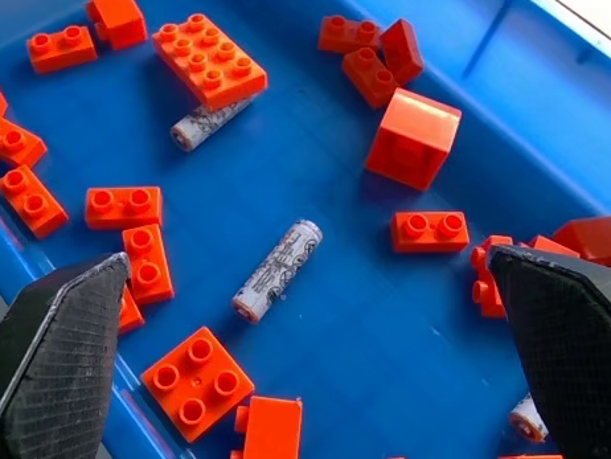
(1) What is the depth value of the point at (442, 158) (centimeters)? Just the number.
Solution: 21.6
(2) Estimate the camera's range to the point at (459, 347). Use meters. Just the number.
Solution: 0.211
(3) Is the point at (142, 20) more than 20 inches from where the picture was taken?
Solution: nope
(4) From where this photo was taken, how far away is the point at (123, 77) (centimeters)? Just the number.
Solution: 24.7
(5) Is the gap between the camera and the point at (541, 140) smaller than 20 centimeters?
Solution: nope
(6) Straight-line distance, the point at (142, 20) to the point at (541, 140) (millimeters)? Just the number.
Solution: 196
